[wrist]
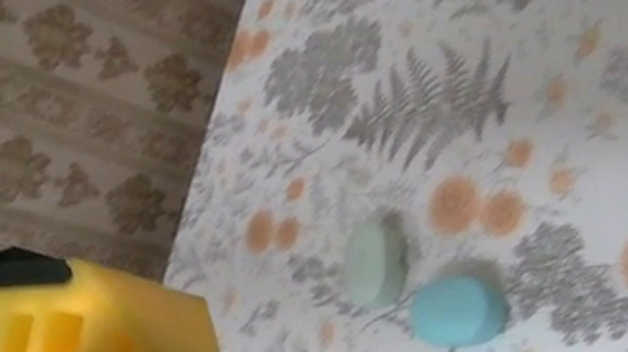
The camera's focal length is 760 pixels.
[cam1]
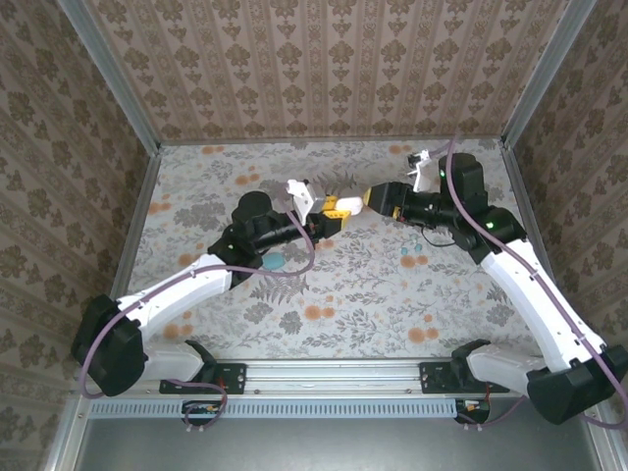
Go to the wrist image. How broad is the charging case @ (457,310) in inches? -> 1.6 inches
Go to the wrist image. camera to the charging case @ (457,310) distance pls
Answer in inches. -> 17.6 inches
